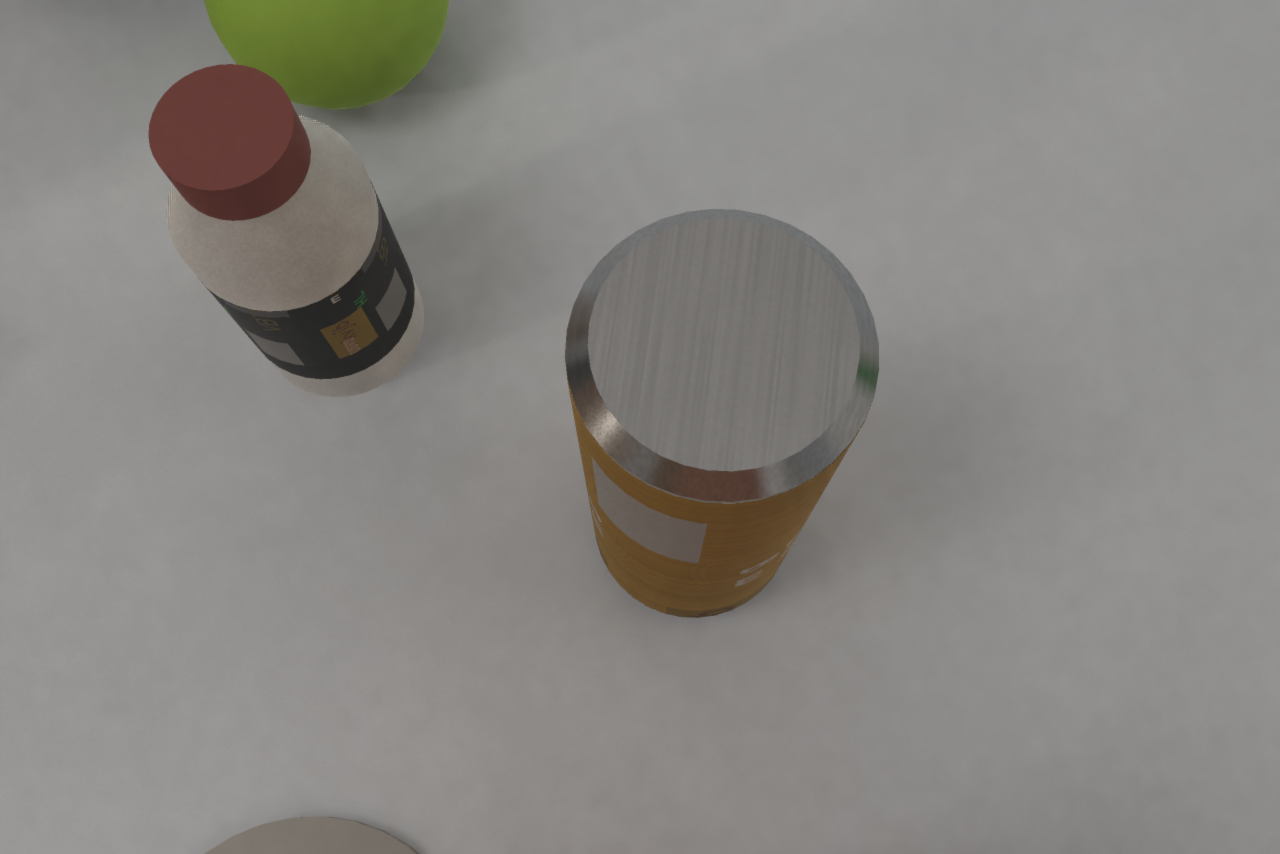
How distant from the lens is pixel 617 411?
0.617 feet

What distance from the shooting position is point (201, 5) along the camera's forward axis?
372 mm

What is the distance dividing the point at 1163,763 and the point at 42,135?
1.212 ft

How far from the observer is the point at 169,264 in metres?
0.344

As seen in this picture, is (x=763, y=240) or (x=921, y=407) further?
(x=921, y=407)

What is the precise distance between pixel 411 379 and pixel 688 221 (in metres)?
0.154

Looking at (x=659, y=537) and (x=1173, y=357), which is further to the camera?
(x=1173, y=357)

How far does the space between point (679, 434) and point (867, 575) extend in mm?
145

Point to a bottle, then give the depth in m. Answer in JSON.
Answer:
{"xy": [285, 231], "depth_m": 0.254}

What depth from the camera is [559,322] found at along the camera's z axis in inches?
13.30

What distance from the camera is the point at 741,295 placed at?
19.4 centimetres

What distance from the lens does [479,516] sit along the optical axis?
32.0cm

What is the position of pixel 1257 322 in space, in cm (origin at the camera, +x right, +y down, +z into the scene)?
(17.9, -3.0, 33.7)

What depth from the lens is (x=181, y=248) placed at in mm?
264

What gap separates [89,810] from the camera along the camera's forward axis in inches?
11.69

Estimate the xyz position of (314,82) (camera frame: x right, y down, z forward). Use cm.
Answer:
(-9.0, -9.6, 32.2)

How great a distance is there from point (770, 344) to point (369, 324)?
0.463 ft

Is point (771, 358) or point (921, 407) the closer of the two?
point (771, 358)
